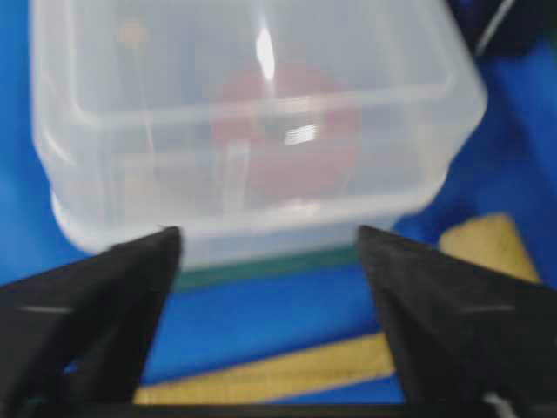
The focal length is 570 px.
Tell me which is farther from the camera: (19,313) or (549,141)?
(549,141)

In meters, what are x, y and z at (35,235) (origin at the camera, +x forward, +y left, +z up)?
(0.330, 0.140, -0.011)

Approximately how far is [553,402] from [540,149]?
33.8 cm

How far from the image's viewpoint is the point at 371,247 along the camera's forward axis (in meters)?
0.142

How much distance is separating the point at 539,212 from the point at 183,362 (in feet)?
0.774

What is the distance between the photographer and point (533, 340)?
79 millimetres

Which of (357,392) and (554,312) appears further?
(357,392)

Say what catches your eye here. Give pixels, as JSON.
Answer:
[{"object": "tool box", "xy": [253, 122]}]

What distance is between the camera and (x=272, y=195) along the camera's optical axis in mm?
277

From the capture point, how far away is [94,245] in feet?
0.830

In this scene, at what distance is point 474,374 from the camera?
0.280 feet

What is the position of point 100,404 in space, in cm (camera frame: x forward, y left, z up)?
(11.4, 3.5, -3.8)

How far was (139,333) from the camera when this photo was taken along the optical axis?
0.419 feet

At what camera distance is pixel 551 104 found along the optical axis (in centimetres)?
39.5

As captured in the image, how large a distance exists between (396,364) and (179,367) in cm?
19.9

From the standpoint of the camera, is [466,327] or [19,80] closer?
[466,327]

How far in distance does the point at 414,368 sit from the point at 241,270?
216mm

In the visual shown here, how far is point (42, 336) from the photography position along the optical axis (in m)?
0.082
